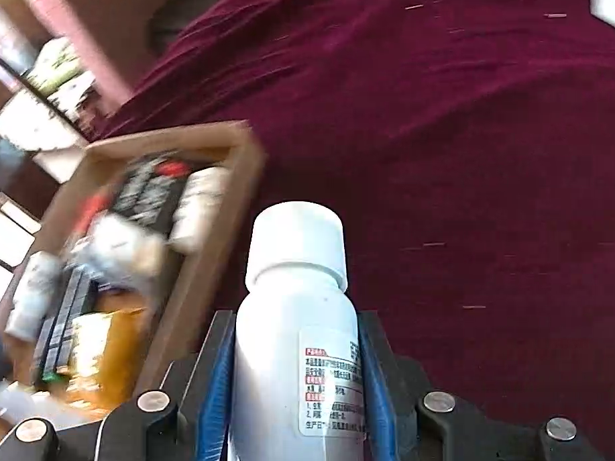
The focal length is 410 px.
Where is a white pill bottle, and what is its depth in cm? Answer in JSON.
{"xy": [297, 429], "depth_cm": 8.7}
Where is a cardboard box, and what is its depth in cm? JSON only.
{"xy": [230, 144], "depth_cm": 30.6}
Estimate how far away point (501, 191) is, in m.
0.226
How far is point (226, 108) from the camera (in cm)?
38.0
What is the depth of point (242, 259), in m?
0.275
